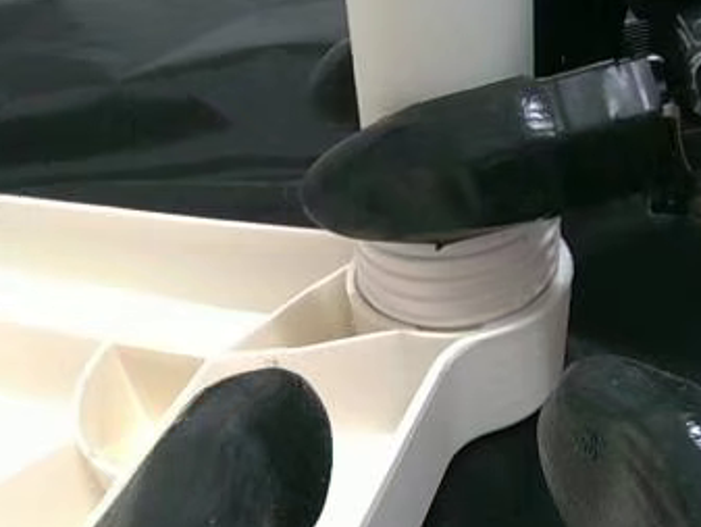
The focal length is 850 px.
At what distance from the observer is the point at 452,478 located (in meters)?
0.200

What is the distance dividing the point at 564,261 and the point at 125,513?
15.6 centimetres

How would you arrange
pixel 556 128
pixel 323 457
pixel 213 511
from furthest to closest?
pixel 556 128, pixel 323 457, pixel 213 511

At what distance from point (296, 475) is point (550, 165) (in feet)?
0.291

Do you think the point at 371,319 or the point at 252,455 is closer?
the point at 252,455

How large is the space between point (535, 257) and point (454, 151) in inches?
1.79

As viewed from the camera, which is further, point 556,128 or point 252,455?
point 556,128

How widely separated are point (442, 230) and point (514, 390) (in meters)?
0.055

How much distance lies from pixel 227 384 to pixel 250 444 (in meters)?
0.018

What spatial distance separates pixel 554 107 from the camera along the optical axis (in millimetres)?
153

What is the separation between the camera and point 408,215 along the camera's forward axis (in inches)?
6.63

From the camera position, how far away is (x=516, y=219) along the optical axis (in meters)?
0.163

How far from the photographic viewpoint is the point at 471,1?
16.2 cm

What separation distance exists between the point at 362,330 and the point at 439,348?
2.3cm

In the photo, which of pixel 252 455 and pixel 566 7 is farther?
pixel 566 7

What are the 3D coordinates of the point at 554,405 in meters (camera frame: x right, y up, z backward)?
(0.023, -0.016, -0.093)

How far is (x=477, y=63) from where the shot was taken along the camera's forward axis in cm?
16.7

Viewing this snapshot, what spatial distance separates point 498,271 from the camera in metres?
0.187

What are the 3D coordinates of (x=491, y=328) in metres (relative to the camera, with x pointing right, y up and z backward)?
(0.032, -0.015, -0.191)

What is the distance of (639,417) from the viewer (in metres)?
0.074

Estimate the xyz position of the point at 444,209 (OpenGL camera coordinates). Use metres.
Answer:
(0.018, 0.010, -0.163)

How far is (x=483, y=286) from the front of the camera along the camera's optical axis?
188mm

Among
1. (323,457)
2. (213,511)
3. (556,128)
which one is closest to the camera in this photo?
(213,511)
